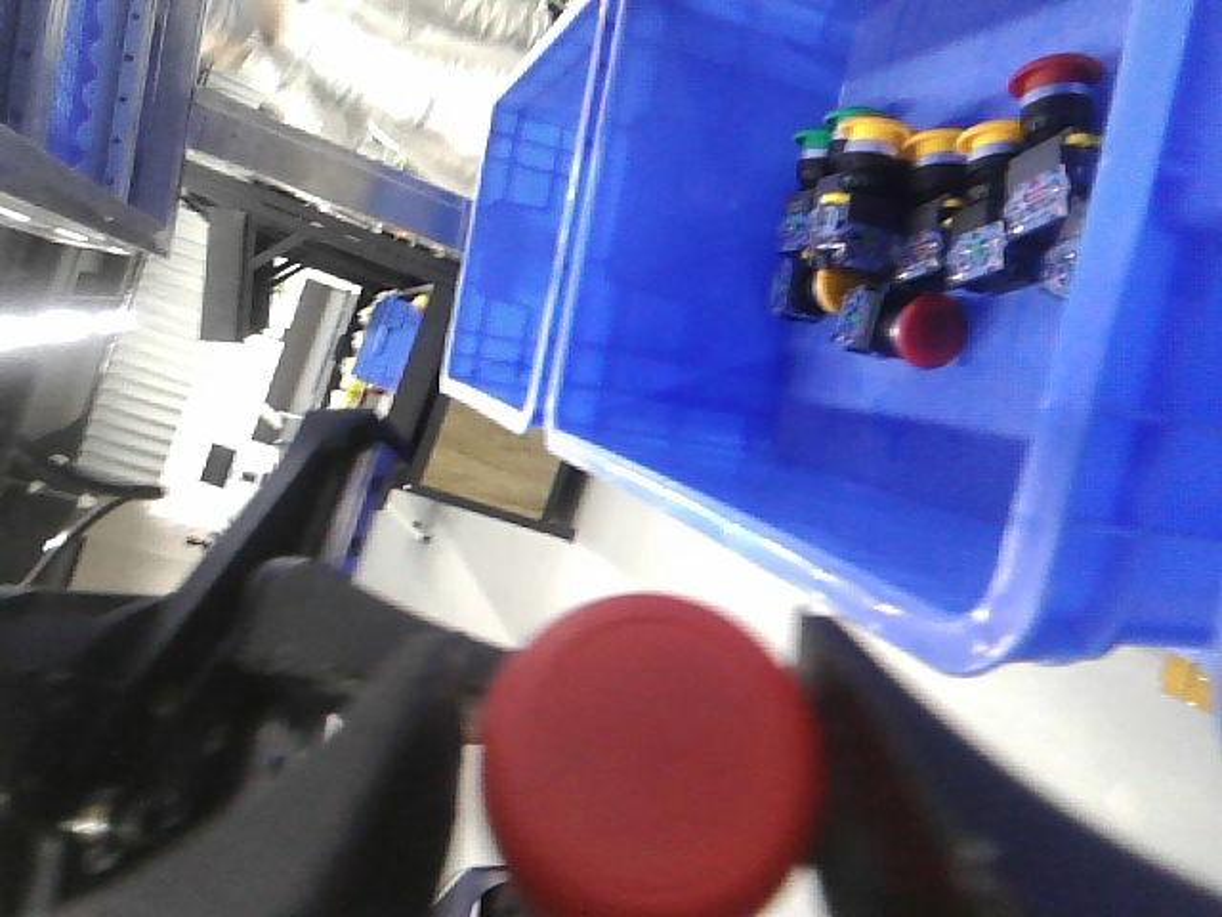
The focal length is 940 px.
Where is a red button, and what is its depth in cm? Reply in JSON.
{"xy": [655, 755], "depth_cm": 9.5}
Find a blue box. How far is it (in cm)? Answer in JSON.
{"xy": [1070, 478], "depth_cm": 20.6}
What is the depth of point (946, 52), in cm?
53.6
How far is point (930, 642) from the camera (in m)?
0.24
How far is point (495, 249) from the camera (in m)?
1.03
